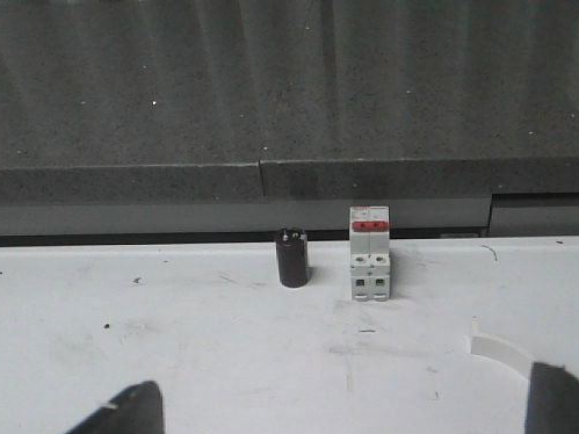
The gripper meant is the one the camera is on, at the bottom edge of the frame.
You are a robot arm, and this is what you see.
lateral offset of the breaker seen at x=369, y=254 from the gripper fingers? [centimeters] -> right: 2.2 centimeters
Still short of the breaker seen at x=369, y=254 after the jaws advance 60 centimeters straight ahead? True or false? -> false
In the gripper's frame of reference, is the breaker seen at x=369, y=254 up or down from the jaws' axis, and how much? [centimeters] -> down: 9.8 centimeters
